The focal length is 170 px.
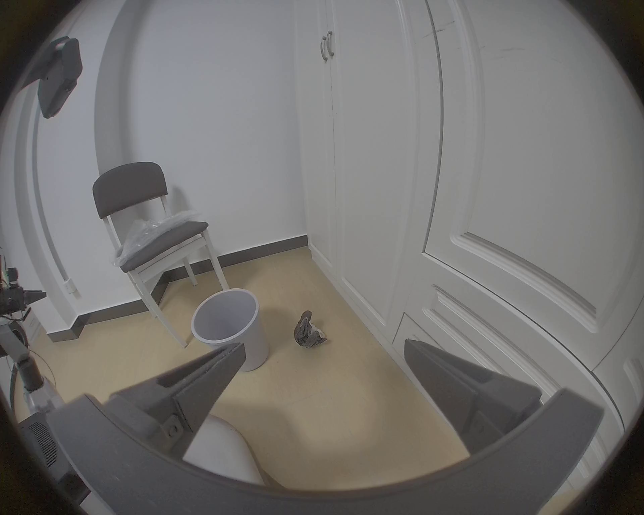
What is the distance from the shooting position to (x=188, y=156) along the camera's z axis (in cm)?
75.7

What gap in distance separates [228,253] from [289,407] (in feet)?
3.383

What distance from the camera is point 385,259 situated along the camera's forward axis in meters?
0.464

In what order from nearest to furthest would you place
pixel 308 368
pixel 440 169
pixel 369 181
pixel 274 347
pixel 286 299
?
1. pixel 440 169
2. pixel 369 181
3. pixel 308 368
4. pixel 274 347
5. pixel 286 299

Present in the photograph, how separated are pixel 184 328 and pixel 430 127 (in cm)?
114.5

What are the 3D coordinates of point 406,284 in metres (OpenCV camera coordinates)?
(0.212, 0.067, 0.407)

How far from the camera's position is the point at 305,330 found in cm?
54.1

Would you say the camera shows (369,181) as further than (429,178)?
Yes

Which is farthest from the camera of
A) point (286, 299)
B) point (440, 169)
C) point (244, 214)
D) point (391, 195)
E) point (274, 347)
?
point (244, 214)

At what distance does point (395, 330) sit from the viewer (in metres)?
0.489

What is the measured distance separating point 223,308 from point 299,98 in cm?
101.6

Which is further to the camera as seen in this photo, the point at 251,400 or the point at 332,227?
the point at 332,227

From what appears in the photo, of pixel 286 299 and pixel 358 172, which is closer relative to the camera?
pixel 358 172

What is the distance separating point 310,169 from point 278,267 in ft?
2.112

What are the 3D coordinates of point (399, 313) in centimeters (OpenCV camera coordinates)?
(22.1, 15.7, 45.3)

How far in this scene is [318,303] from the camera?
0.832m

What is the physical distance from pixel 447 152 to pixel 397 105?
0.510 ft

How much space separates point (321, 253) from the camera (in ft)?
3.157

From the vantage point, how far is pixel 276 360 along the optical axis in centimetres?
57.8

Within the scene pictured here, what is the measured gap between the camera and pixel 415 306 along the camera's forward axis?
384 mm

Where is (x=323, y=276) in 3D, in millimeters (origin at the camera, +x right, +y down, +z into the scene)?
(10, 112, 1021)

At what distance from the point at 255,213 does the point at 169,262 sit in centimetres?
66.9

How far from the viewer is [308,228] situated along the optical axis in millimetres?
1054
